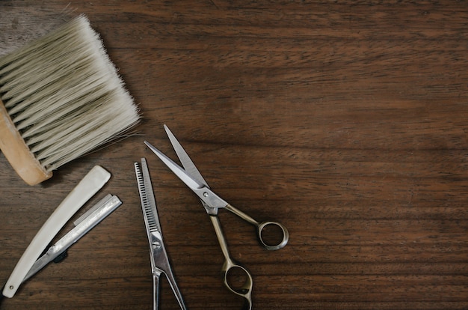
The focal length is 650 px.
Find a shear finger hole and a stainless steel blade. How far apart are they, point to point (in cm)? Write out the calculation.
Shear finger hole: at (273, 235), depth ≈ 58.6 cm
Stainless steel blade: at (76, 232), depth ≈ 57.3 cm
Offset across the image ≈ 17.3 cm
Depth offset = 58.6 − 57.3 = 1.3 cm
Straight-line distance = √(offset across the image² + depth offset²) = √(17.3² + 1.3²) = 17.3 cm
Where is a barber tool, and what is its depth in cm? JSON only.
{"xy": [55, 225], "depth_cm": 56.6}
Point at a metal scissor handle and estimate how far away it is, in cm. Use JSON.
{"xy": [262, 228], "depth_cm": 57.0}
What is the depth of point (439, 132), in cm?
58.9
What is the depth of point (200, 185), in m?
0.568
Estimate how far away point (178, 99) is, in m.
0.581
